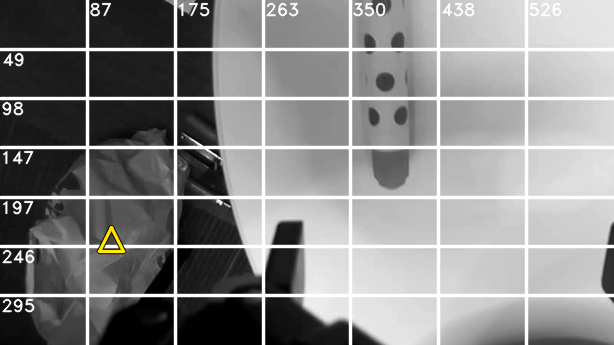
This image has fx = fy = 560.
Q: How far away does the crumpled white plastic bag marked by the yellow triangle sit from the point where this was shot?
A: About 88.3 centimeters from the camera.
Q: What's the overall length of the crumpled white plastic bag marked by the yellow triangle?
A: Roughly 36.9 centimeters.
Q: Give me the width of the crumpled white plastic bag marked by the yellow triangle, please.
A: The crumpled white plastic bag marked by the yellow triangle: about 23.5 centimeters.
